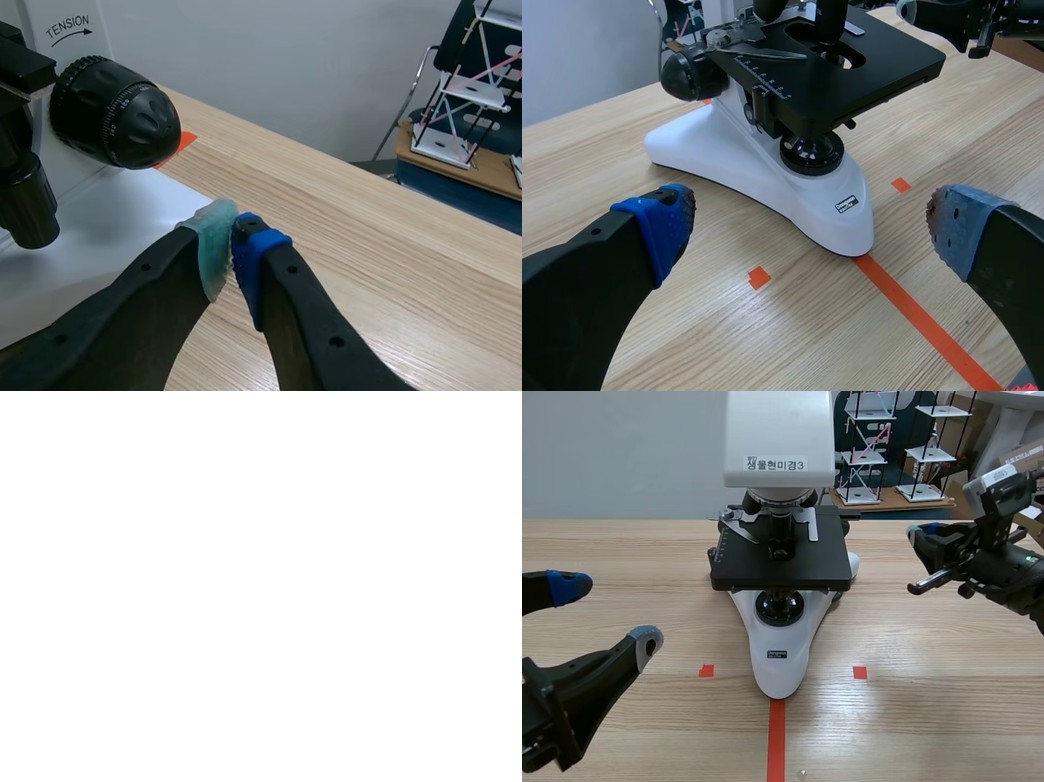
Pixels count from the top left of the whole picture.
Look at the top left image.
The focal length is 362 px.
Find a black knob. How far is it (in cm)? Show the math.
Location: (115, 114)
Opposite edges: (95, 158), (137, 73)
Size in pixels = √((137 - 95)² + (158 - 73)²) = 95 px
Physical size ≈ 5.1 cm
Depth = focal length × physical size / size in pixels = 362 × 5.1 / 95 = 19.4 cm
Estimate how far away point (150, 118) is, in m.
0.185
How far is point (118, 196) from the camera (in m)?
0.247
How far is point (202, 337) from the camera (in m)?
0.253
